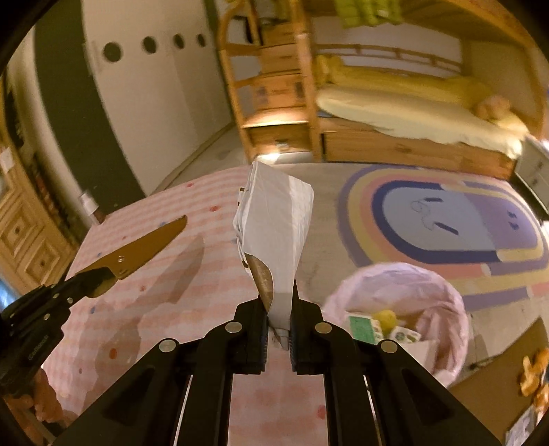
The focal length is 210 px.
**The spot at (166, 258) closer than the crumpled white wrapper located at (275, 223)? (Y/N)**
N

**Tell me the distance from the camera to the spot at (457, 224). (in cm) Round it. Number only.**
71

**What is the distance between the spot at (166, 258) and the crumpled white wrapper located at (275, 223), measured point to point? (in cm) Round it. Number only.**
22

